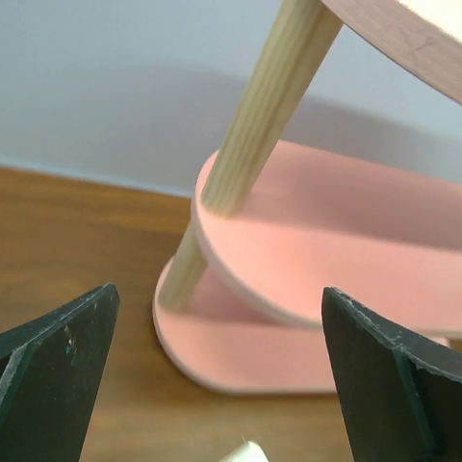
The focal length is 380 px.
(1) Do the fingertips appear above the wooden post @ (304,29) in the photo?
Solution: no
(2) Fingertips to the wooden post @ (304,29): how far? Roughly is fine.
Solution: around 13 cm
